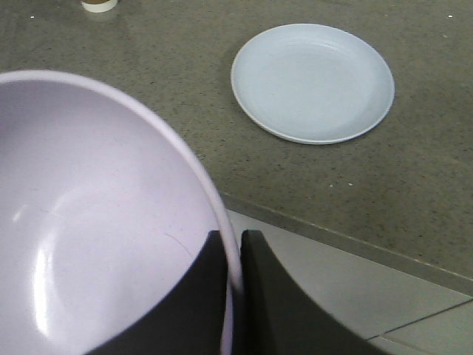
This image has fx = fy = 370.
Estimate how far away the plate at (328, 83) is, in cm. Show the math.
Physical span ≈ 22.9 cm
Endpoints: (231, 83), (394, 83)
Apparent span = 394 - 231 = 163 px
Depth = focal length * physical span / apparent span = 370 * 22.9 / 163 = 52.0 cm
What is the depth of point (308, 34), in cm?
57.6
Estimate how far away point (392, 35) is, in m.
0.600
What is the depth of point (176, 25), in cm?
61.9
